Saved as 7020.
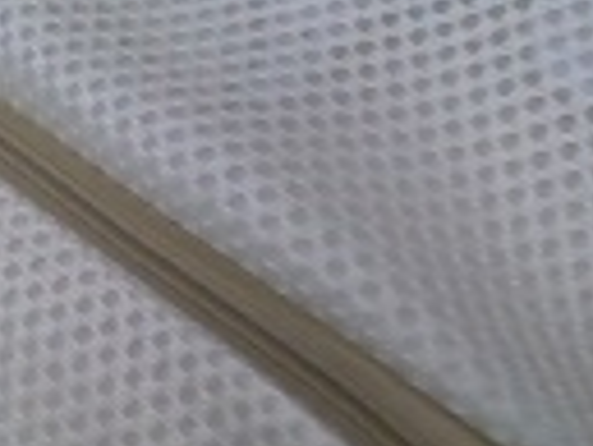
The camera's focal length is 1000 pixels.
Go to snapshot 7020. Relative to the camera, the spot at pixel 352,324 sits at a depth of 13.6 centimetres.
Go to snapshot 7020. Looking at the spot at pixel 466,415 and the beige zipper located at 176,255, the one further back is the beige zipper located at 176,255.
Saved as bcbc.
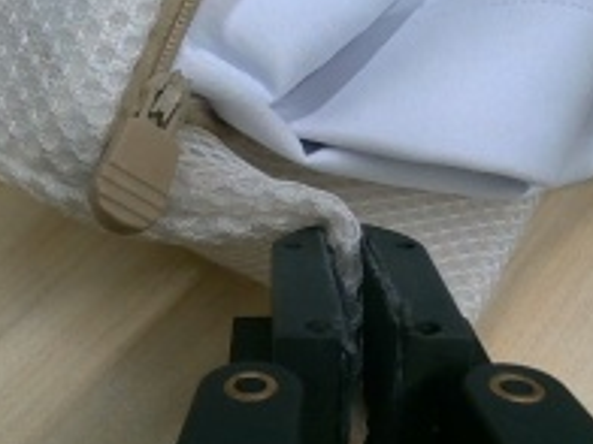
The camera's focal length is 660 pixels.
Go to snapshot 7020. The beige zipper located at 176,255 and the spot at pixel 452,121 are 4.8 centimetres apart.
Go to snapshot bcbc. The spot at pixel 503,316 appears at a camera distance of 14.4 centimetres.
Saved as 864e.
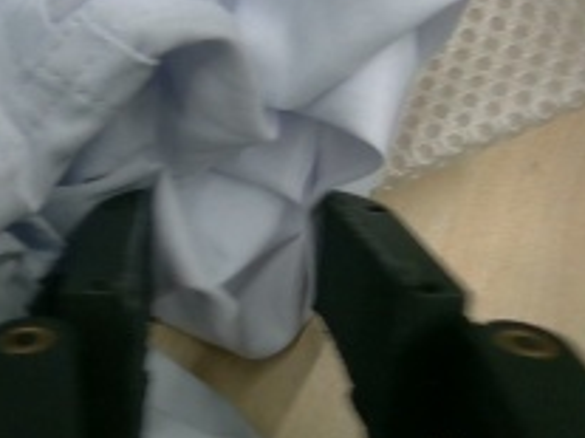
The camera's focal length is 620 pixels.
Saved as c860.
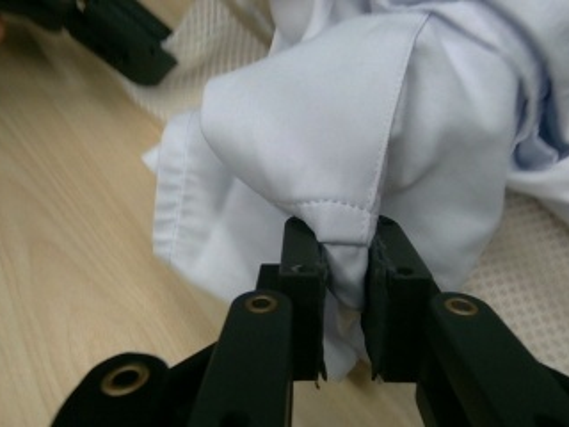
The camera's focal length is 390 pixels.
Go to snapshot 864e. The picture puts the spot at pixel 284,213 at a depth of 9.9 centimetres.
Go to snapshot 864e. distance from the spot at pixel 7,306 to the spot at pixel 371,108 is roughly 6.0 centimetres
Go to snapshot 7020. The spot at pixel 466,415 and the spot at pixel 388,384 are 1.0 centimetres apart.
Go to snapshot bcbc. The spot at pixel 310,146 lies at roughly 10.4 centimetres from the camera.
